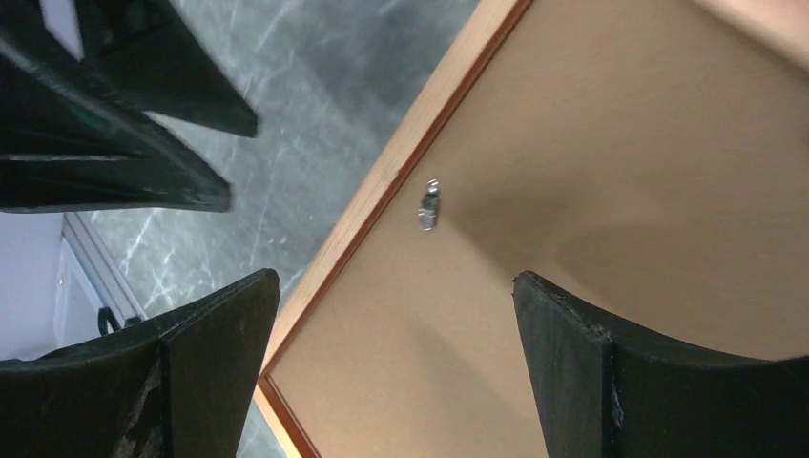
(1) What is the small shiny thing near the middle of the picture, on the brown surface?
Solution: A small metal piece, like a screw or pin
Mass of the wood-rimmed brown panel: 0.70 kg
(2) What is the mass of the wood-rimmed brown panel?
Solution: 0.70 kg
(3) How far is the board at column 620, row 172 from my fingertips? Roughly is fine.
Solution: 9 cm.
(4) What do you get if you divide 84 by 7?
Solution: 12
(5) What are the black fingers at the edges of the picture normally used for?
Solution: They are used to grip and pick up objects.
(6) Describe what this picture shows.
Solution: Black gripper fingers are held above a brown panel with a wooden rim and a small metal piece on it, resting on a grey marbled surface.
